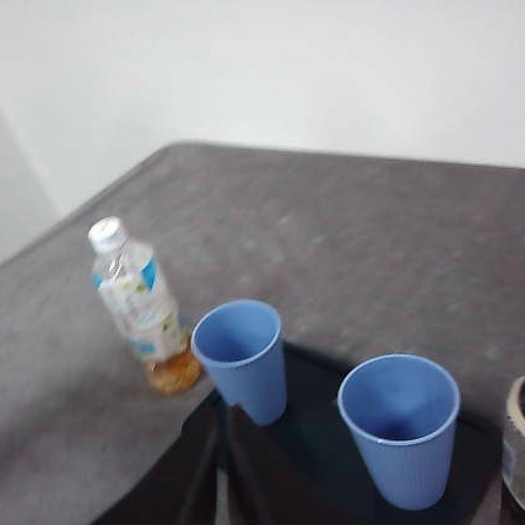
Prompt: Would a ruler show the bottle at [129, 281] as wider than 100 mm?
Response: No.

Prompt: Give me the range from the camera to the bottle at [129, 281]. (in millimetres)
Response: 496

